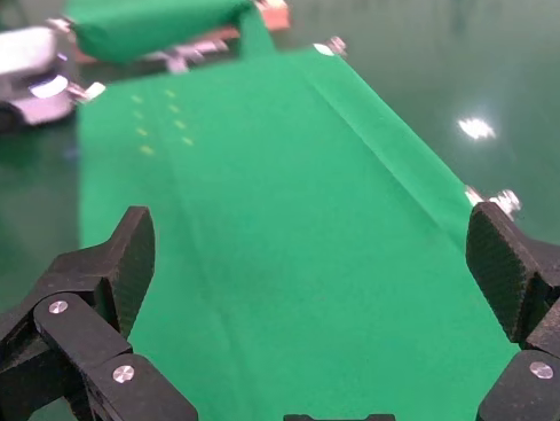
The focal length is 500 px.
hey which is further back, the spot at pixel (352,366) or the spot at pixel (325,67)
The spot at pixel (325,67)
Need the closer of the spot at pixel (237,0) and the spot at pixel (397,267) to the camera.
The spot at pixel (397,267)
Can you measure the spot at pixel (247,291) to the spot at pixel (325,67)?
About 587 mm
